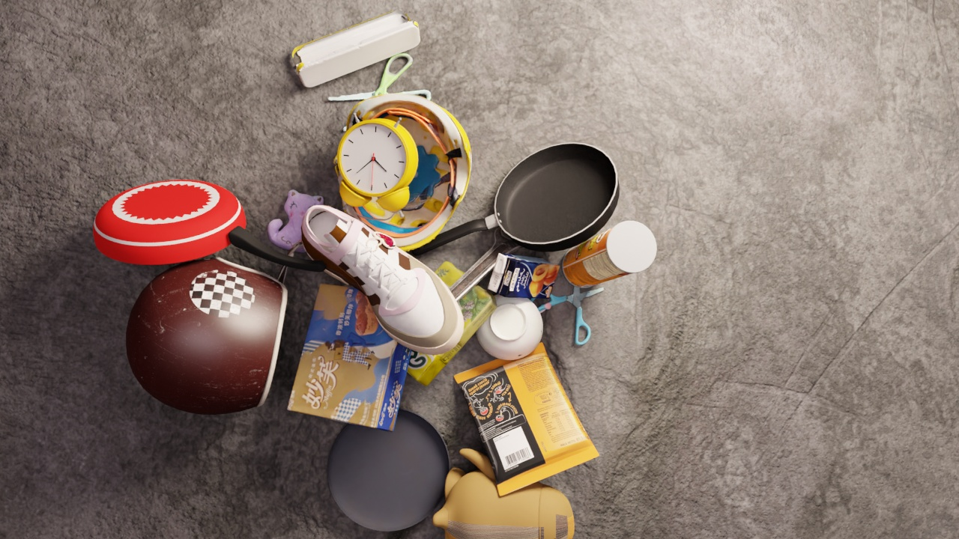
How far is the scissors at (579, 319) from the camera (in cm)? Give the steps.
Opposite edges: (538, 308), (604, 289)
Real size across the view ≈ 11.7 cm
Size in the image = sqrt((604 - 538)^2 + (308 - 289)^2) = 69 px
Focal length ≈ 690 px
Depth = focal length * real size / size in the image = 690 * 11.7 / 69 = 117.0 cm
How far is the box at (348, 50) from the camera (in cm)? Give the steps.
Opposite edges: (295, 71), (418, 24)
Real size across the view ≈ 21.6 cm
Size in the image = sqrt((418 - 295)^2 + (71 - 24)^2) = 132 px
Depth = focal length * real size / size in the image = 690 * 21.6 / 132 = 112.9 cm
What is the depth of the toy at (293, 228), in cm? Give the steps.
Opposite edges: (308, 194), (278, 247)
Real size across the view ≈ 9.9 cm
Size in the image = sqrt((308 - 278)^2 + (247 - 194)^2) = 61 px
Depth = focal length * real size / size in the image = 690 * 9.9 / 61 = 112.0 cm
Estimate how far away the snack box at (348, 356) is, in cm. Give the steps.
Opposite edges: (356, 289), (326, 418)
Real size across the view ≈ 20.5 cm
Size in the image = sqrt((356 - 326)^2 + (418 - 289)^2) = 132 px
Depth = focal length * real size / size in the image = 690 * 20.5 / 132 = 107.2 cm
